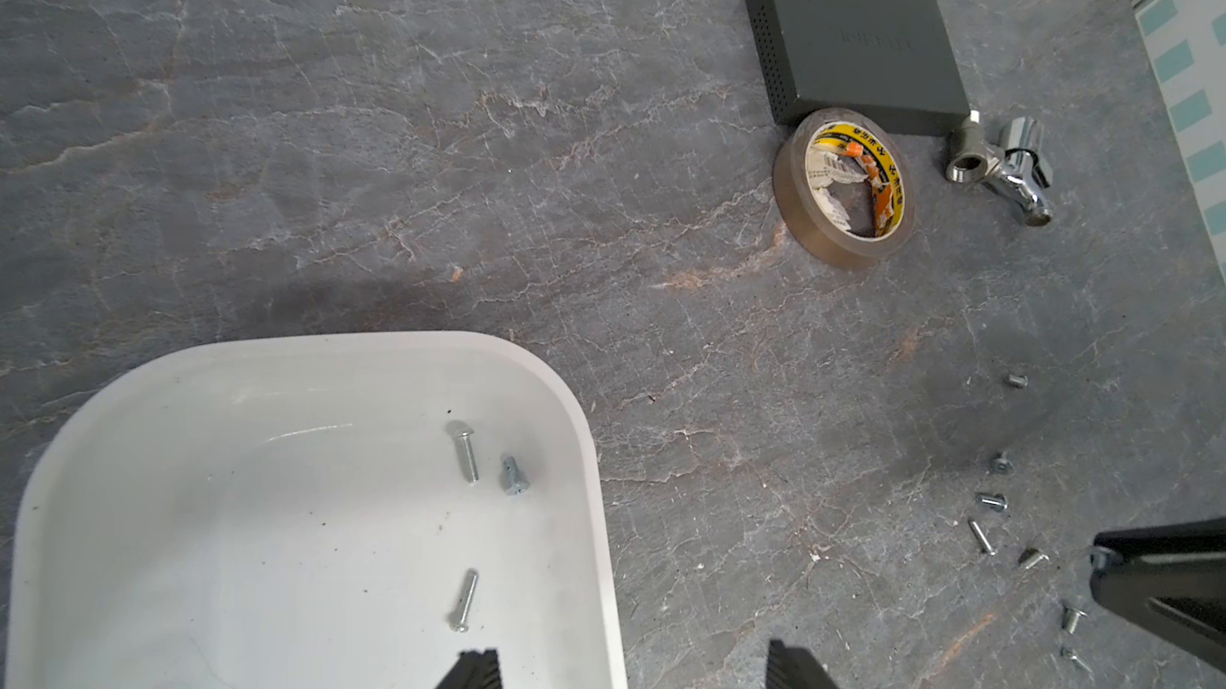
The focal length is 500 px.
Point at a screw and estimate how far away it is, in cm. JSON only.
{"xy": [471, 578], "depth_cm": 22.4}
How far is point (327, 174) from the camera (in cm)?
24.2
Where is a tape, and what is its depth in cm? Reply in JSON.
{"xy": [837, 149], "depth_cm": 34.0}
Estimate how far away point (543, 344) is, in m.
0.259
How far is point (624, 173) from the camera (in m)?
0.295
